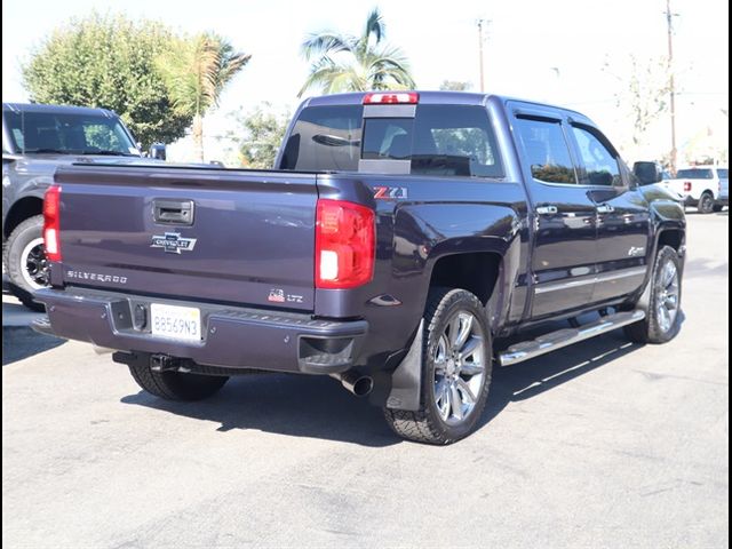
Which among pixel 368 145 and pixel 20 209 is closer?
pixel 368 145

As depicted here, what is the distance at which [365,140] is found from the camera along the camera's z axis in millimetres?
6547

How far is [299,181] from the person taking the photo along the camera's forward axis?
4.30 m

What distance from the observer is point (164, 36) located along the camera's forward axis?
85.3ft

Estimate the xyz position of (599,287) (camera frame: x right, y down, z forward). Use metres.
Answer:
(1.80, 0.10, 6.96)

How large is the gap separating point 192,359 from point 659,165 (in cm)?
482

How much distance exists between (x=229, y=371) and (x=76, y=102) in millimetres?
21582

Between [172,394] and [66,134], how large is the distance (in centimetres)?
552

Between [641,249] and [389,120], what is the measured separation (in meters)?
2.63

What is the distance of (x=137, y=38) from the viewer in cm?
2530

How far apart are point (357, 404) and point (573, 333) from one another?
169 centimetres

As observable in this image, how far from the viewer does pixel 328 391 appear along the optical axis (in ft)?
20.3

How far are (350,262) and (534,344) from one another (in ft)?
6.99

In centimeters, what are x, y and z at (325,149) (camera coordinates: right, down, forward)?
(-30, -94, 678)

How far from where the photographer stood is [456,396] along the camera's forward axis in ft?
17.3

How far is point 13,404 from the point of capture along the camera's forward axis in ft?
19.2

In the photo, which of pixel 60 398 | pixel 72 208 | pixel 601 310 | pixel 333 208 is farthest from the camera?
pixel 601 310

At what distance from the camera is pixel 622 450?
5082mm

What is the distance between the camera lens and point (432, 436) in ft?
16.4

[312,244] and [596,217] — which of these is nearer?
[312,244]

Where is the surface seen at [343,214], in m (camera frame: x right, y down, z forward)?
(-0.10, -0.28, 4.25)

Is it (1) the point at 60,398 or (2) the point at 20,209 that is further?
(2) the point at 20,209

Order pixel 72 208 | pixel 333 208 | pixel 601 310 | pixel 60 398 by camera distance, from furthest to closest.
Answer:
1. pixel 601 310
2. pixel 60 398
3. pixel 72 208
4. pixel 333 208
